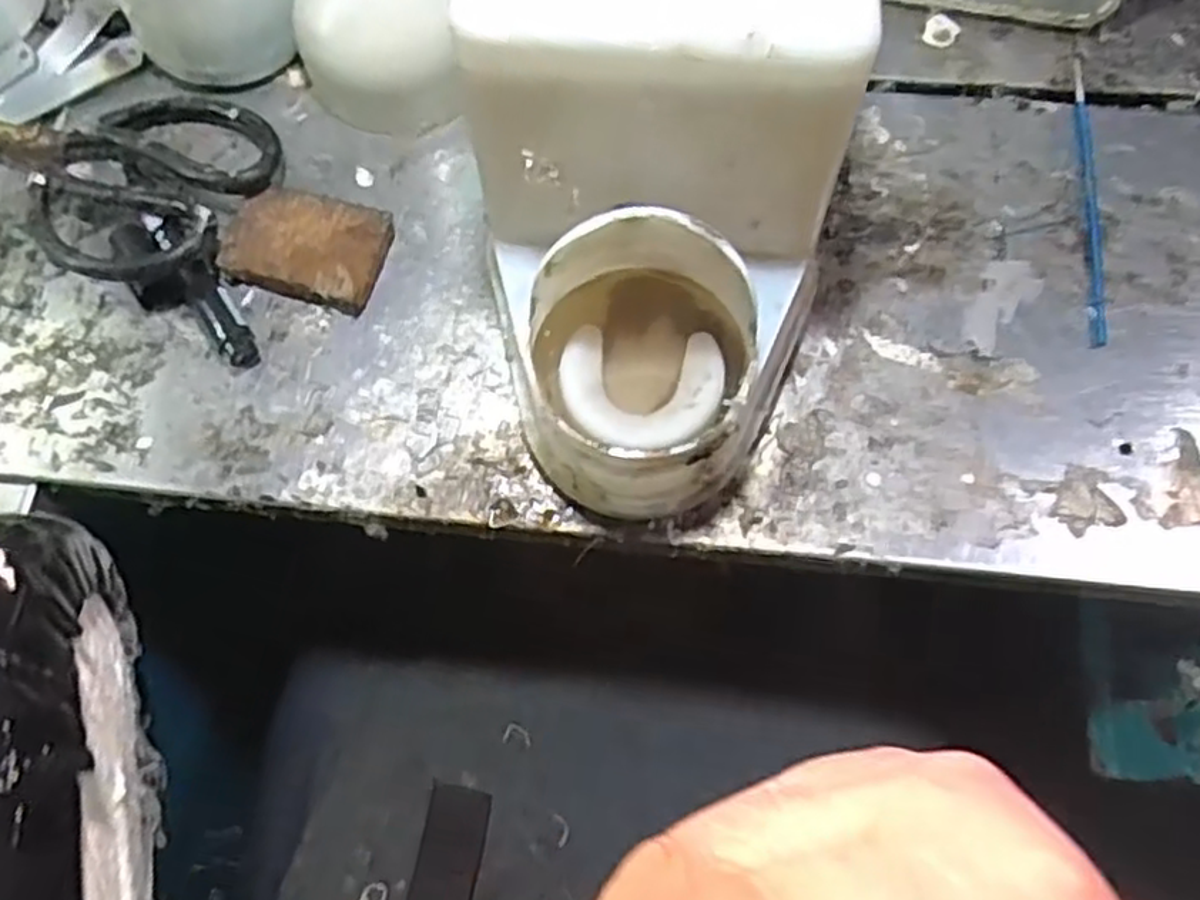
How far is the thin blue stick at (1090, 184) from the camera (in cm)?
42.2
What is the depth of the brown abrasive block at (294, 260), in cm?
41.6
